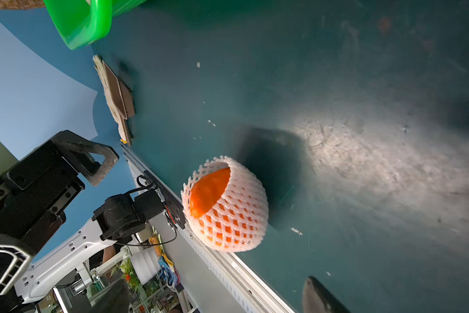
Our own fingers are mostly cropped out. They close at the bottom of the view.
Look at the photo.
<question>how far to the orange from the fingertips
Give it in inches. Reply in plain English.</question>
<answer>From the end effector fingertips to the orange it is 4.5in.</answer>
